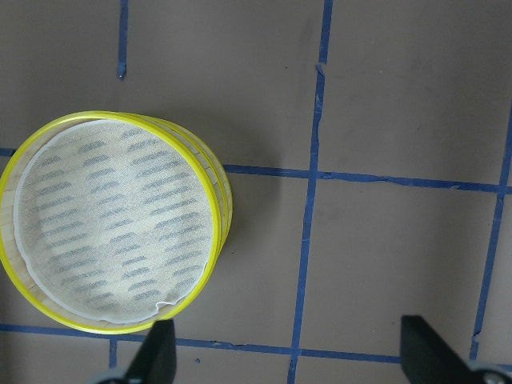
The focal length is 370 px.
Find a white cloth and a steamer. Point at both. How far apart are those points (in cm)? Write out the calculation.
White cloth: pixel (89, 239), depth ≈ 39.4 cm
Steamer: pixel (222, 209), depth ≈ 38.1 cm
Gap in the image plane ≈ 14.5 cm
Depth gap = 39.4 − 38.1 = 1.3 cm
Distance = √(gap in the image plane² + depth gap²) = √(14.5² + 1.3²) = 14.6 cm
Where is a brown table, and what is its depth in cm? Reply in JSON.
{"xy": [400, 96], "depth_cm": 45.0}
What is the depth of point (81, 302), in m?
0.40
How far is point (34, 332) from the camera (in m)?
0.51
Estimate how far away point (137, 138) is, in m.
0.38
